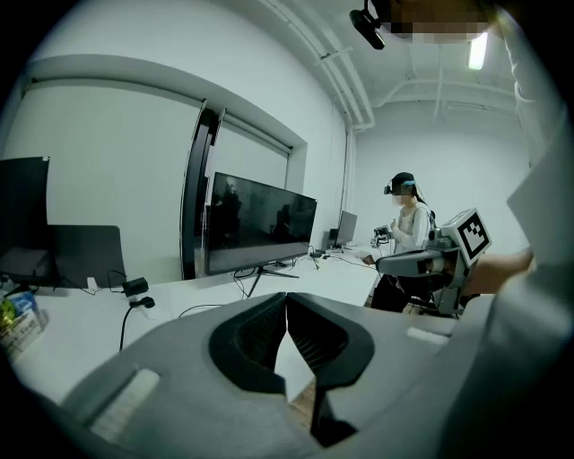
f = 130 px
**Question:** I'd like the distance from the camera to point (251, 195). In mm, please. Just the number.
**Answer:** 507

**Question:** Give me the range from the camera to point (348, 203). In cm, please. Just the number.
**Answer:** 200.7

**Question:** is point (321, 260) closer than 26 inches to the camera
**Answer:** No.

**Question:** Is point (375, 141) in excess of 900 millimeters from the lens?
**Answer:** Yes.

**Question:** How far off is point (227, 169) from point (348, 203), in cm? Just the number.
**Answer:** 181.0

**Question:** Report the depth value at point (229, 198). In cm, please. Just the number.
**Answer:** 44.7

